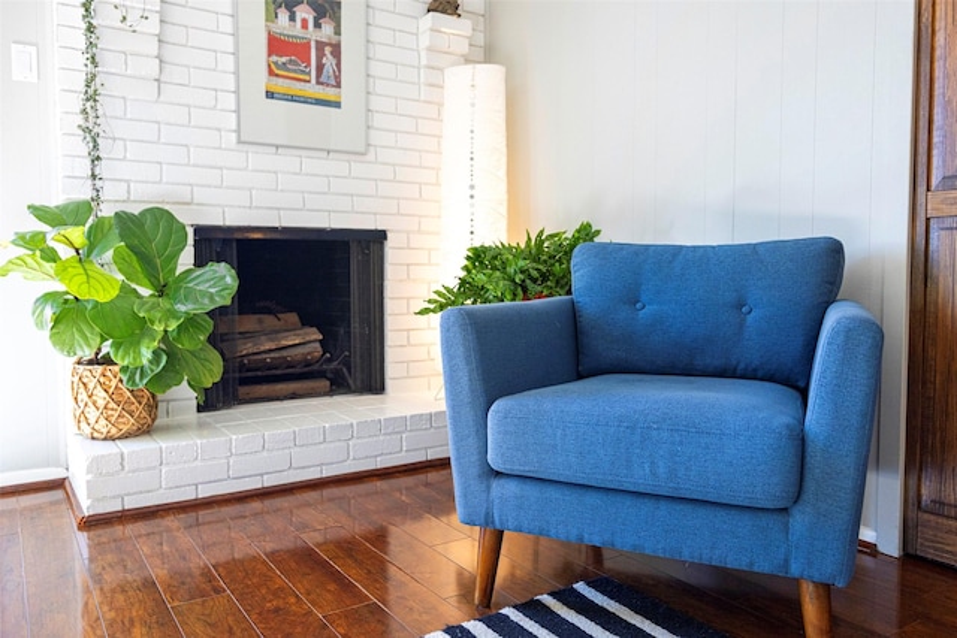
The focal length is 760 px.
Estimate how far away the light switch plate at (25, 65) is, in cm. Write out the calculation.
Edge pixels: (24, 44), (24, 81)
Real size ≈ 12.7 cm
Size in pixels = 81 - 44 = 37 px
Depth = focal length × real size / size in pixels = 760 × 12.7 / 37 = 260.9 cm
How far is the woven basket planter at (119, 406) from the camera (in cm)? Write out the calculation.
Edge pixels: (71, 401), (158, 401)
Real size ≈ 27.2 cm
Size in pixels = 158 - 71 = 87 px
Depth = focal length × real size / size in pixels = 760 × 27.2 / 87 = 237.6 cm
